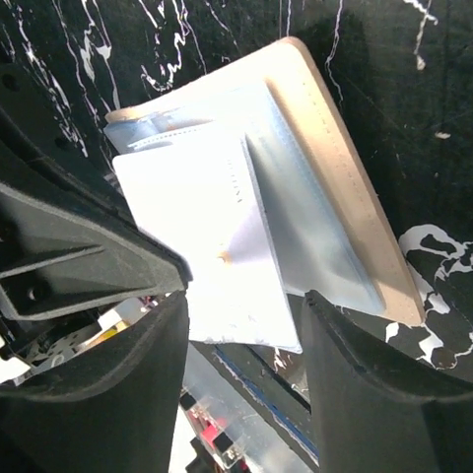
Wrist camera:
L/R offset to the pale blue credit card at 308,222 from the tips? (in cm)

2.3 cm to the right

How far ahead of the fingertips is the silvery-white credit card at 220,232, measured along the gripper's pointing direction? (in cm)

about 2.0 cm

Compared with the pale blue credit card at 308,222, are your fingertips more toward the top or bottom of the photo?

bottom

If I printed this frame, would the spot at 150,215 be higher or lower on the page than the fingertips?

higher

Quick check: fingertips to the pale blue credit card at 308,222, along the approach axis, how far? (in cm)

about 1.7 cm

